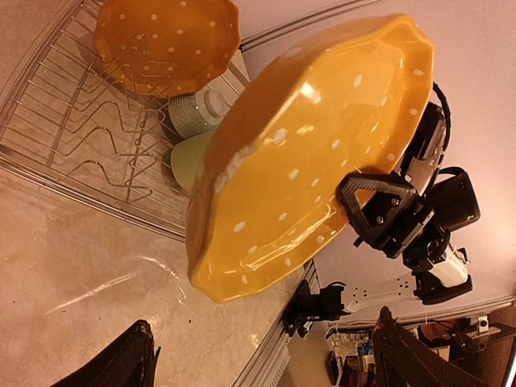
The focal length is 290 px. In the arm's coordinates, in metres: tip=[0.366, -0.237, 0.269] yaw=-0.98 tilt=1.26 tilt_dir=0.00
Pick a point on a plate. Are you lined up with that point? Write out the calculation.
Plate: at (334, 109)
Spot straight below the gripper: (37, 305)
Error right in the picture ≈ 0.009 m
Error up in the picture ≈ 0.095 m
Picture right, in the arm's axes = (cos(yaw), sin(yaw)) = (cos(-0.98), sin(-0.98)) = (0.557, -0.830)
Picture up, in the arm's axes = (-sin(yaw), cos(yaw)) = (0.830, 0.557)
Move = error right × picture right + error up × picture up = 0.009 × (0.557, -0.830) + 0.095 × (0.830, 0.557) = (0.084, 0.045) m
New position = tip + move = (0.366, -0.237) + (0.084, 0.045) = (0.450, -0.192) m
Distance to move = √(0.084² + 0.045²) = 0.095 m
Lined up (within 0.02 m)? 0.095 ≥ 0.02, so no
